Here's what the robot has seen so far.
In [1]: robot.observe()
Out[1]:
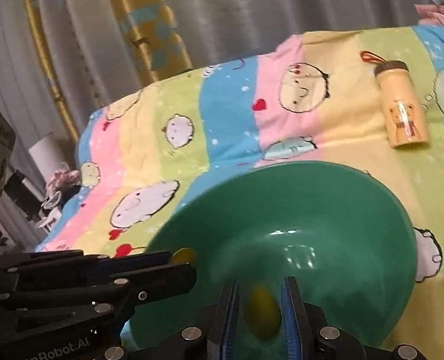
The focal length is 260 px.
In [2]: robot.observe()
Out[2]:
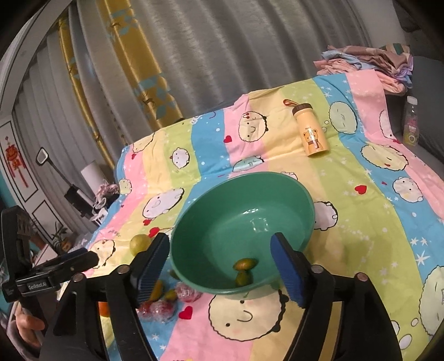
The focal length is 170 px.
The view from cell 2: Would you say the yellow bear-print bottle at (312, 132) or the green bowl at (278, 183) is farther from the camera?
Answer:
The yellow bear-print bottle.
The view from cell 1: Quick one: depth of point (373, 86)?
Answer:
About 37.0 centimetres.
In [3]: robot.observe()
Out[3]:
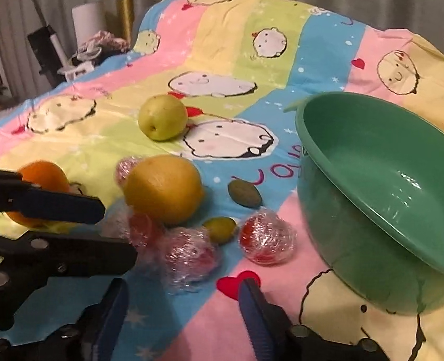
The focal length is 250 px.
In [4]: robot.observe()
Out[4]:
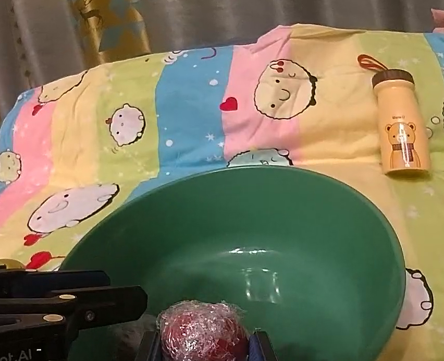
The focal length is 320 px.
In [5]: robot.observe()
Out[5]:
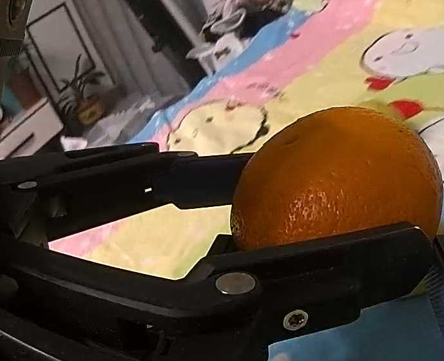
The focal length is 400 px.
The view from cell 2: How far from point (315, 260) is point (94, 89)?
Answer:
About 142.8 centimetres.
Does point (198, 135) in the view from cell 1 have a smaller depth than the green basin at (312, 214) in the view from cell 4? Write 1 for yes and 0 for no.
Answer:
0
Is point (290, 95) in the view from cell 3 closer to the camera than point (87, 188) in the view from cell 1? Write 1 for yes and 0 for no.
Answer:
1
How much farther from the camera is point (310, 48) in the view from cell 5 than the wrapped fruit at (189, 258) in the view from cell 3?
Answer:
44.9 centimetres.
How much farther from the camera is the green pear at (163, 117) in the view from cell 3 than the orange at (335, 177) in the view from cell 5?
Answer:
16.5 centimetres.
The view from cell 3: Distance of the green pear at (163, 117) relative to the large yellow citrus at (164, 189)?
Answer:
About 12.8 centimetres.
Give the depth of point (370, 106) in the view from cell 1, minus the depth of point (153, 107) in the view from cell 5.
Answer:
-80.1 centimetres.
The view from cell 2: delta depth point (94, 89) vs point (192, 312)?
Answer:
About 59.8 centimetres.
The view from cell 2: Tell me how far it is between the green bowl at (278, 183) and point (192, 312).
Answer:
About 24.0 centimetres.
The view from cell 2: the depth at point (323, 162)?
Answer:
About 36.6 centimetres.
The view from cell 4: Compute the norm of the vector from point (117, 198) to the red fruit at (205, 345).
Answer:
About 39.6 centimetres.
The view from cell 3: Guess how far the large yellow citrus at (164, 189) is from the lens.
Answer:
About 16.0 centimetres.
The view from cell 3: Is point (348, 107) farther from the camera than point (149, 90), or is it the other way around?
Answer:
Point (149, 90).
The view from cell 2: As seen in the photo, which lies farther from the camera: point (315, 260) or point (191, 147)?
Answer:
Point (191, 147).
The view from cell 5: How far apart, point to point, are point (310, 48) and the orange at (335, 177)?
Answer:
About 53.6 centimetres.
